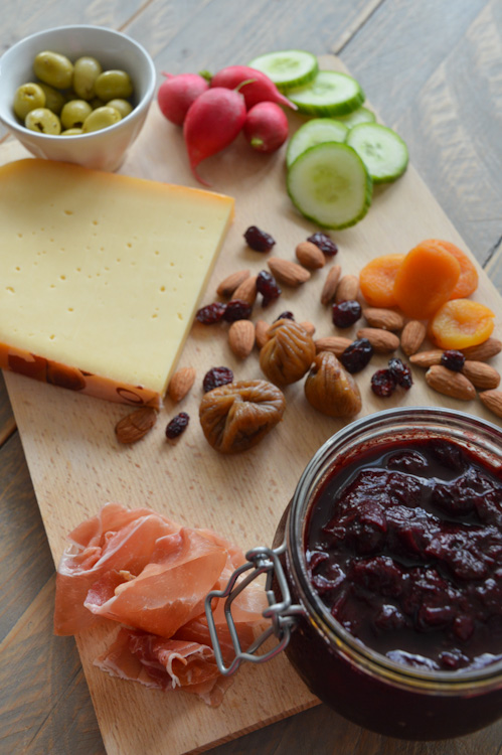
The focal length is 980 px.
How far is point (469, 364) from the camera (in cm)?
51.4
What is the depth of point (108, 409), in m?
0.52
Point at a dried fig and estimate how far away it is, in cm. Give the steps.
Pixel: (240, 414)
Endpoints: (203, 432), (282, 394)
Span in pixels = sqrt((282 - 203)^2 + (432 - 394)^2) = 88 px
True span: about 4.4 cm
Depth = focal length * true span / span in pixels = 980 * 4.4 / 88 = 49.0 cm
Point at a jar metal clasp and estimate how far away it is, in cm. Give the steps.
Pixel: (273, 612)
Endpoints: (230, 674), (273, 549)
Span in pixels = sqrt((273 - 230)^2 + (674 - 549)^2) = 132 px
True span: about 5.1 cm
Depth = focal length * true span / span in pixels = 980 * 5.1 / 132 = 37.9 cm
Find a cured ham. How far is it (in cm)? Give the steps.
Pixel: (153, 598)
Endpoints: (70, 534), (229, 658)
Span in pixels = sqrt((229 - 70)^2 + (658 - 534)^2) = 202 px
True span: about 9.2 cm
Depth = focal length * true span / span in pixels = 980 * 9.2 / 202 = 44.6 cm
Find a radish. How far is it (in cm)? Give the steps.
Pixel: (212, 124)
Endpoints: (190, 166), (230, 90)
Span in pixels = sqrt((230 - 190)^2 + (166 - 90)^2) = 86 px
True span: about 5.0 cm
Depth = focal length * true span / span in pixels = 980 * 5.0 / 86 = 57.0 cm
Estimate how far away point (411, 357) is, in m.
0.52
